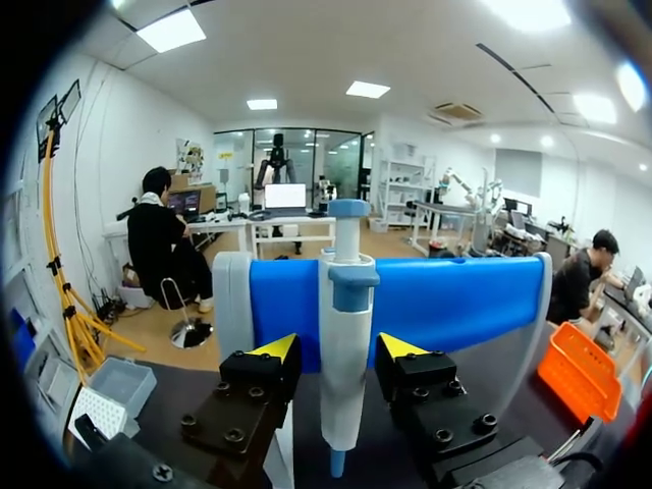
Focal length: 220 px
Between the spot at (x=250, y=236) and the spot at (x=392, y=162), the nearer to the camera turns out to be the spot at (x=250, y=236).
Between the spot at (x=349, y=127) and the spot at (x=282, y=108), the more distant from the lens is the spot at (x=349, y=127).
From where the picture was taken, the spot at (x=321, y=123) is about 4.88 m away.
As far as I can tell, the spot at (x=506, y=202) is 4.01 m from the camera.
